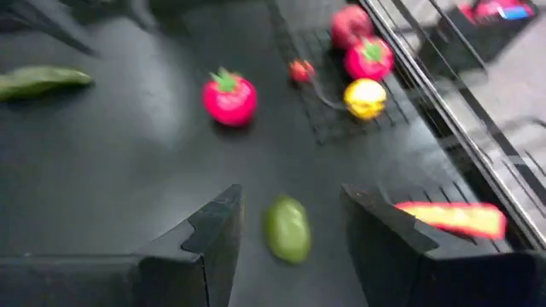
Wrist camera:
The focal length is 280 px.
- If the robot pushed the tomato at (228, 92) sideways toward the small red fruit at (351, 22), would it push to the right or left, as seen by the camera?
- right
- A horizontal line sweeps down the photo from the top edge. Which of the small red fruit at (351, 22) or the green avocado at (287, 229) does it touch first?
- the small red fruit
